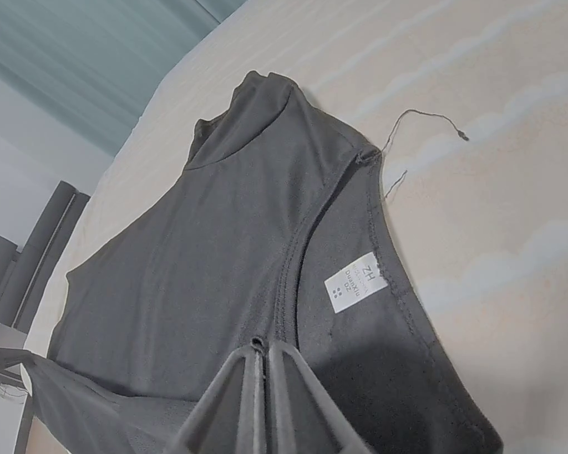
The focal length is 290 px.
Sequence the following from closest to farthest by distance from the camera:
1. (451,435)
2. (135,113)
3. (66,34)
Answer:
1. (451,435)
2. (66,34)
3. (135,113)

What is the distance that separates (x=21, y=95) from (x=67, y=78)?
0.500 metres

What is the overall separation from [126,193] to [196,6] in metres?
1.282

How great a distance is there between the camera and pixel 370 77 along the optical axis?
223mm

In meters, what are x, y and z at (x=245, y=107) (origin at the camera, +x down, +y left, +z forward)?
(-0.153, 0.048, 0.346)

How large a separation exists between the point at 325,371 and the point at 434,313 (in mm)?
58

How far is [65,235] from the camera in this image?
1.791 metres

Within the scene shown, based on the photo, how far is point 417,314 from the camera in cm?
12.4

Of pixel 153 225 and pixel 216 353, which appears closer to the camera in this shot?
pixel 216 353

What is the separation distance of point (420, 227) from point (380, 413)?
0.298ft

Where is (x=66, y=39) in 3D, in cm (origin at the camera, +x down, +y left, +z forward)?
(-125.5, 146.7, 136.4)

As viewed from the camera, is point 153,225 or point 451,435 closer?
point 451,435

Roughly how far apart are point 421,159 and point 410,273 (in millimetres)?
69

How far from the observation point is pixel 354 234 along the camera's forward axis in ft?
0.539

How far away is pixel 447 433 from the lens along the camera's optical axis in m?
0.090

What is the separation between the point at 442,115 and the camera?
161 mm

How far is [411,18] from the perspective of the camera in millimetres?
221

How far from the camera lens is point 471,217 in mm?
128

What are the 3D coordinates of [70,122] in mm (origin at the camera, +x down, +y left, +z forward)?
(-896, 1885, 2028)

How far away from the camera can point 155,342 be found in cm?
23.2

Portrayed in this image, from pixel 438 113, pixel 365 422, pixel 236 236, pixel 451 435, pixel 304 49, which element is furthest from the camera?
pixel 304 49

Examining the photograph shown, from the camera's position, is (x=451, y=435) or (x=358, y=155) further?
(x=358, y=155)

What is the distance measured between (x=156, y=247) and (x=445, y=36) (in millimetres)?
356
